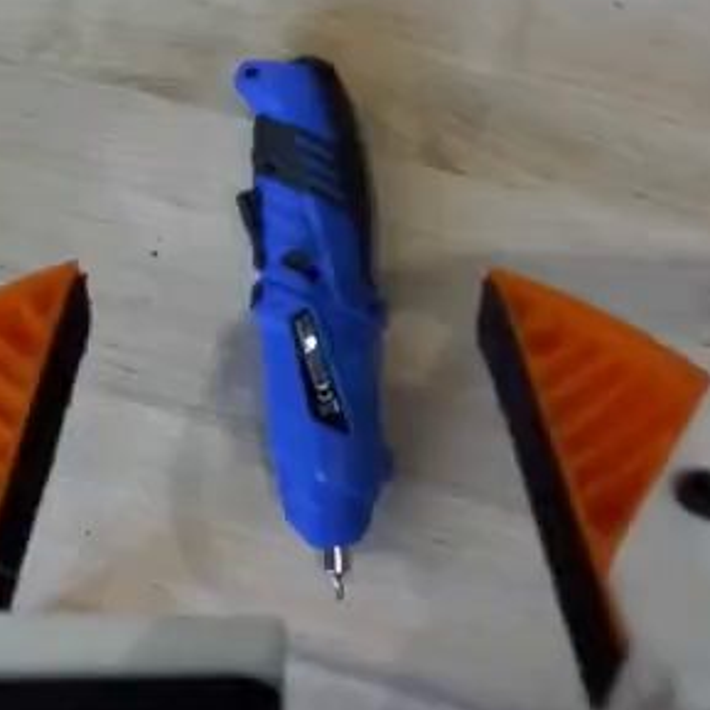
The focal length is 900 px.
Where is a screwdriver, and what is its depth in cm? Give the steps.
Pixel: (310, 288)
Endpoints: (287, 59), (346, 550)
Apparent span = √((346 - 287)² + (550 - 59)²) = 495 px
Physical span ≈ 20.1 cm
Depth = focal length × physical span / apparent span = 900 × 20.1 / 495 = 36.5 cm
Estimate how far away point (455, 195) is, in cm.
39.9
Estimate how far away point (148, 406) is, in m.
0.405
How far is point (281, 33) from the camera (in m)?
0.408
